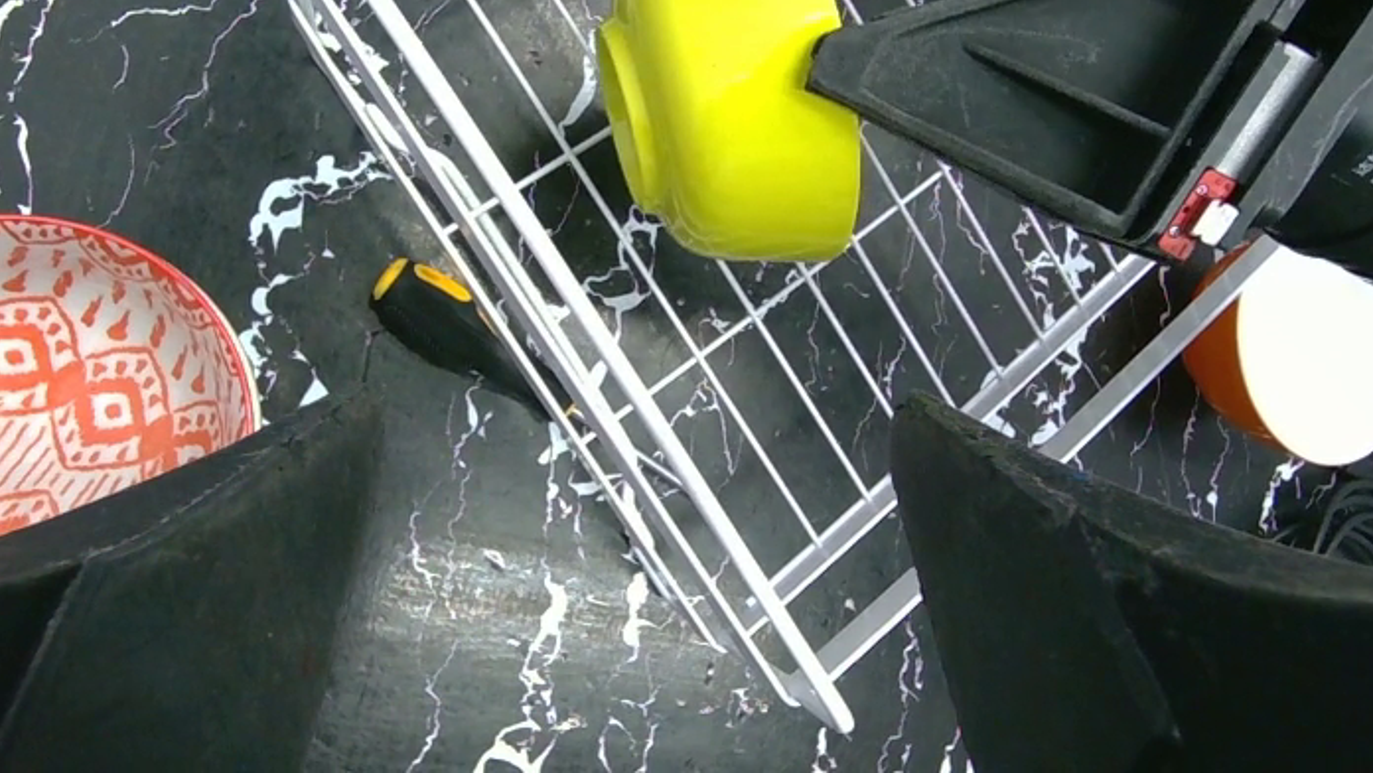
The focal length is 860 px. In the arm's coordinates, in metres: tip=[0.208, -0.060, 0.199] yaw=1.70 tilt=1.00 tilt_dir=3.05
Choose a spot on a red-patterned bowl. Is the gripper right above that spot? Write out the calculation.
Red-patterned bowl: at (4, 389)
Spot straight below the gripper: (481, 394)
Offset right in the image ≈ -0.144 m
Offset up in the image ≈ 0.003 m
Image right, in the arm's axes = (cos(yaw), sin(yaw)) = (cos(1.70), sin(1.70)) = (-0.129, 0.992)
Image up, in the arm's axes = (-sin(yaw), cos(yaw)) = (-0.992, -0.129)
Move = offset right × image right + offset up × image up = -0.144 × (-0.129, 0.992) + 0.003 × (-0.992, -0.129) = (0.016, -0.143) m
Target = tip + move = (0.208, -0.060) + (0.016, -0.143) = (0.224, -0.203) m
Length of the move = √(0.016² + (-0.143)²) = 0.144 m
Lined up (within 0.02 m)? 0.144 ≥ 0.02, so no
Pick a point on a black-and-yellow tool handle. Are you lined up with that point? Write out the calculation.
Black-and-yellow tool handle: at (438, 310)
Spot straight below the gripper: (481, 394)
Offset right in the image ≈ -0.018 m
Offset up in the image ≈ 0.030 m
Image right, in the arm's axes = (cos(yaw), sin(yaw)) = (cos(1.70), sin(1.70)) = (-0.129, 0.992)
Image up, in the arm's axes = (-sin(yaw), cos(yaw)) = (-0.992, -0.129)
Move = offset right × image right + offset up × image up = -0.018 × (-0.129, 0.992) + 0.030 × (-0.992, -0.129) = (-0.027, -0.022) m
Target = tip + move = (0.208, -0.060) + (-0.027, -0.022) = (0.181, -0.082) m
Length of the move = √((-0.027)² + (-0.022)²) = 0.035 m
Lined up (within 0.02 m)? 0.035 ≥ 0.02, so no
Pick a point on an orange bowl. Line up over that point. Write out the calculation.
Orange bowl: at (1306, 351)
Spot straight below the gripper: (481, 394)
Offset right in the image ≈ 0.404 m
Offset up in the image ≈ 0.020 m
Image right, in the arm's axes = (cos(yaw), sin(yaw)) = (cos(1.70), sin(1.70)) = (-0.129, 0.992)
Image up, in the arm's axes = (-sin(yaw), cos(yaw)) = (-0.992, -0.129)
Move = offset right × image right + offset up × image up = 0.404 × (-0.129, 0.992) + 0.020 × (-0.992, -0.129) = (-0.072, 0.398) m
Target = tip + move = (0.208, -0.060) + (-0.072, 0.398) = (0.136, 0.338) m
Length of the move = √((-0.072)² + 0.398²) = 0.404 m
Lined up already (within 0.02 m)? 0.404 ≥ 0.02, so no
